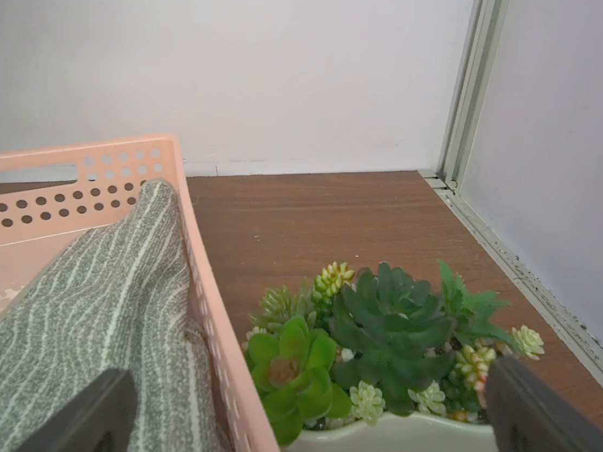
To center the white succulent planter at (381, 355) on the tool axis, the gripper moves 0.045 m to the right and 0.068 m down.
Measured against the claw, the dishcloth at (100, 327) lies left.
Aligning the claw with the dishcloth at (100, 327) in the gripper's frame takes 0.117 m to the left and 0.090 m down.
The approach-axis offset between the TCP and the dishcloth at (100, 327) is 0.097 m.
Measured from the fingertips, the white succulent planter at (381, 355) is 0.104 m away.
